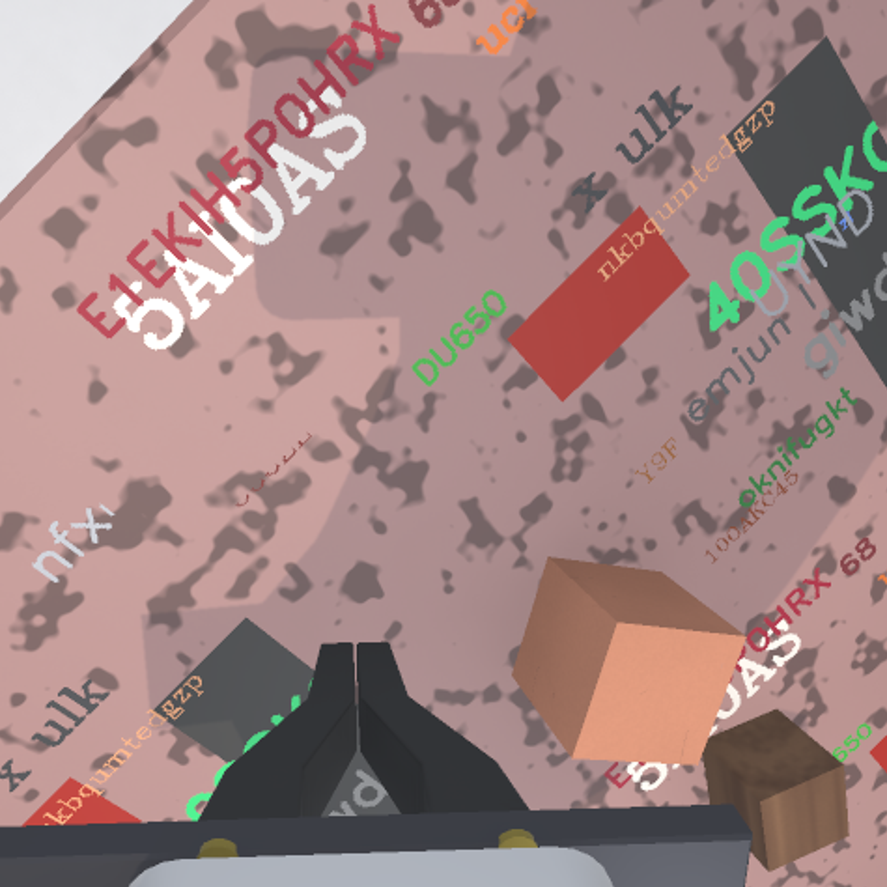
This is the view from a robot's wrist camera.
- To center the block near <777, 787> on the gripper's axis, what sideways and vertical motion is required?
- 3.7 in right; 1.7 in down
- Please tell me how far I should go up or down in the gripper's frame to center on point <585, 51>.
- 4.3 in up
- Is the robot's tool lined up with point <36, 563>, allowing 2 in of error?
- No
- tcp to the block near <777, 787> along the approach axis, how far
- About 0.7 in
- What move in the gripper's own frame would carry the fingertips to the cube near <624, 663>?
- 2.0 in right; 0.0 in up; 0.1 in back
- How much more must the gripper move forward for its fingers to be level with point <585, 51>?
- About 0.9 in
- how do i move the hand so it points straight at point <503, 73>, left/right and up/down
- 1.1 in right; 4.1 in up
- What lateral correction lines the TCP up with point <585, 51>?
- 1.7 in right
